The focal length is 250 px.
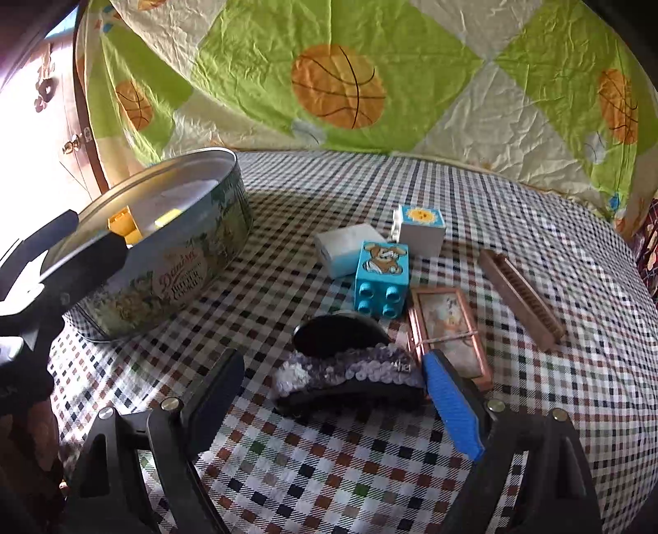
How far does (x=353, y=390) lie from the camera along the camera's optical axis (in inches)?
4.04

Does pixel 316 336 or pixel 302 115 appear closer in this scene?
pixel 316 336

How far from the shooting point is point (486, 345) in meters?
0.140

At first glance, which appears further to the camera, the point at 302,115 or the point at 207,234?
the point at 302,115

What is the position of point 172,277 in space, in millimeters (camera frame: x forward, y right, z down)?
(153, -112, -4)

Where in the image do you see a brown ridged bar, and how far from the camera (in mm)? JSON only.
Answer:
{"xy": [522, 296], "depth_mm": 151}

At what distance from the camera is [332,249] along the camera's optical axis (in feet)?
0.592

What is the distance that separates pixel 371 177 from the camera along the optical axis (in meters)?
0.331

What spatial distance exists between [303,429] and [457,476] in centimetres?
8.4

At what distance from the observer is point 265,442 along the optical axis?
0.106m

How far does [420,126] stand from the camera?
0.335 m

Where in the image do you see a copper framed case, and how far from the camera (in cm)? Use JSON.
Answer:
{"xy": [448, 329], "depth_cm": 13.3}

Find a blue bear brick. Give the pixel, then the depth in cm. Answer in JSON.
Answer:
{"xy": [383, 279], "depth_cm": 14.3}

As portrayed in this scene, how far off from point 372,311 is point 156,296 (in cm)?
15.2

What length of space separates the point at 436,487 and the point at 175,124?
0.700 meters

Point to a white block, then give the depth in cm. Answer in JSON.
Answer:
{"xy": [346, 247], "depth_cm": 18.2}

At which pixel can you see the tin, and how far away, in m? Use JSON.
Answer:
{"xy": [173, 267], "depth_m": 0.150}

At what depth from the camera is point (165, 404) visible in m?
0.063

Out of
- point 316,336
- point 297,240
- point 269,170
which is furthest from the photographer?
point 269,170

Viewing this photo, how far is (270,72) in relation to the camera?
0.311 metres

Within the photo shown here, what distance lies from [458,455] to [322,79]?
1.563 ft

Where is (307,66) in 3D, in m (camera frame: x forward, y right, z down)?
(0.296, -0.040, -0.351)

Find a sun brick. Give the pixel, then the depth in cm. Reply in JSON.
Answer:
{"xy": [422, 230], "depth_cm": 19.0}
